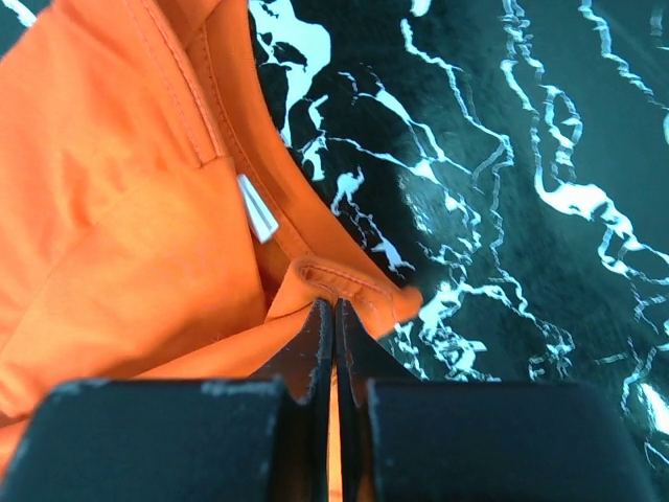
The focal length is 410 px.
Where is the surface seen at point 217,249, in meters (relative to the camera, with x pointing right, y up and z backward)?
(-0.054, 0.003, -0.185)

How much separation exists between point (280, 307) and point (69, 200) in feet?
0.350

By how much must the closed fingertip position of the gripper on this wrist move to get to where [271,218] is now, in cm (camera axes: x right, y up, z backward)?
(-2.8, 3.6, -2.9)

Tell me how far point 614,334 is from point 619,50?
13.6cm

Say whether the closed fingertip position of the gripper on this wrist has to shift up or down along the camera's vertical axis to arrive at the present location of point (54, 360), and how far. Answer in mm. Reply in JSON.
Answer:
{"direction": "down", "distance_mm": 37}

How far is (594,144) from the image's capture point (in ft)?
0.570

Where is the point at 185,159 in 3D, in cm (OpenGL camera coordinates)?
(-6.3, 3.9, -16.7)

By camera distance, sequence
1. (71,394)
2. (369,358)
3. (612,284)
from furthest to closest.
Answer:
1. (612,284)
2. (369,358)
3. (71,394)

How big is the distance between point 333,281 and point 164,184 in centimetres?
8.3

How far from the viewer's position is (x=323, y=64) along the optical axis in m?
0.166

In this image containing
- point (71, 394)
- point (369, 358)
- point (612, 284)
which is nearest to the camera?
point (71, 394)

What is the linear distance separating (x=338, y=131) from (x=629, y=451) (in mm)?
162

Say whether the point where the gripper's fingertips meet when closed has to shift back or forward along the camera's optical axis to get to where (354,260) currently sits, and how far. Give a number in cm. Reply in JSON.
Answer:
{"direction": "forward", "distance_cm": 3.8}

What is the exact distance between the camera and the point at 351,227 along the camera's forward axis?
0.193 m

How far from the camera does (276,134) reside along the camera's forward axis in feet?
0.574

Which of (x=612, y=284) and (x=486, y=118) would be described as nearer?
(x=486, y=118)

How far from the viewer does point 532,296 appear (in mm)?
203

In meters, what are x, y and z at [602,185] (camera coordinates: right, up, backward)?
(0.117, 0.031, -0.180)

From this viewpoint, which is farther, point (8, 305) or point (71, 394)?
point (8, 305)

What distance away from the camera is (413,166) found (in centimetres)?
18.1

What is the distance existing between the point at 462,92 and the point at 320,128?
6.1 cm

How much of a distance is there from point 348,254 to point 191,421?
0.508 feet

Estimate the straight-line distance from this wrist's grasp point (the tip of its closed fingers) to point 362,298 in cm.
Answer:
2.6

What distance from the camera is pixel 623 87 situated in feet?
0.539

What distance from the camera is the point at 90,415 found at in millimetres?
33

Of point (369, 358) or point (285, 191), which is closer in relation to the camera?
point (369, 358)

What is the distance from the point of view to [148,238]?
0.185 meters
